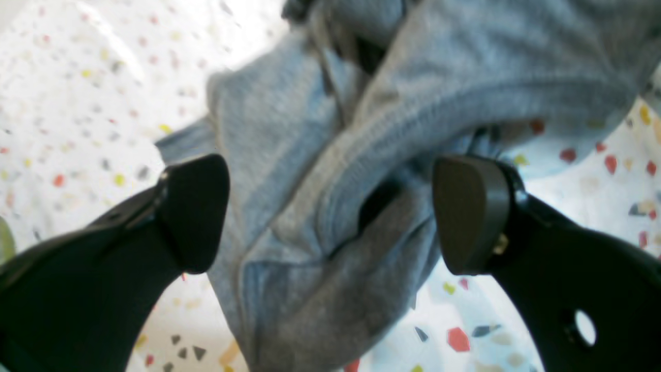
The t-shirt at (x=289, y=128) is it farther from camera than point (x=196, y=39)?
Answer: no
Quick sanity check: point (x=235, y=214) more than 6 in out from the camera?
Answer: yes
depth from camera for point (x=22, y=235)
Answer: 24.8 cm
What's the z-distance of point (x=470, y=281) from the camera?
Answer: 17.0 cm
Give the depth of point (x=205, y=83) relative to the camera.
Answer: 24.0 cm
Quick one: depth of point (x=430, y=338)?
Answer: 16.8 cm
